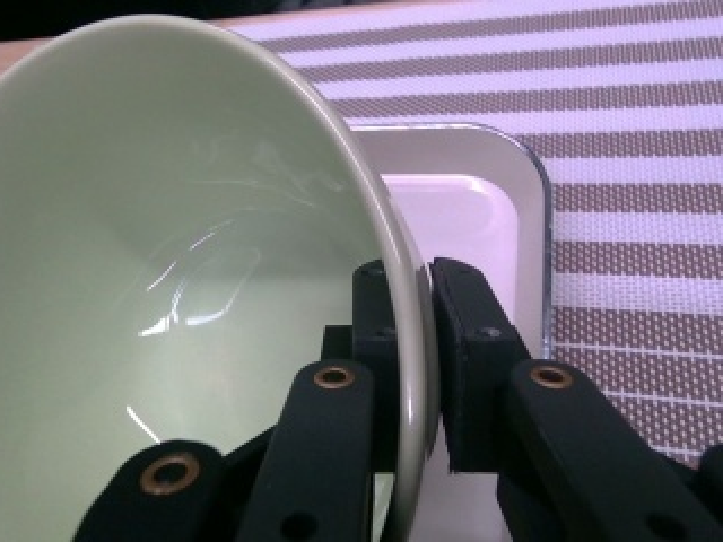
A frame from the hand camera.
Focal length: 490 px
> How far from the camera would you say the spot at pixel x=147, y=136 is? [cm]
14.1
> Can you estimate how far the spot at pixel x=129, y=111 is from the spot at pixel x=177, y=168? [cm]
2.5
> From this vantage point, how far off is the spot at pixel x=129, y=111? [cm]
13.2
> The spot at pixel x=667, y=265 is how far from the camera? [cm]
14.3
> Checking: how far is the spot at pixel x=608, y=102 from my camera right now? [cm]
17.7
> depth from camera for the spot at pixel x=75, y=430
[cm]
16.0
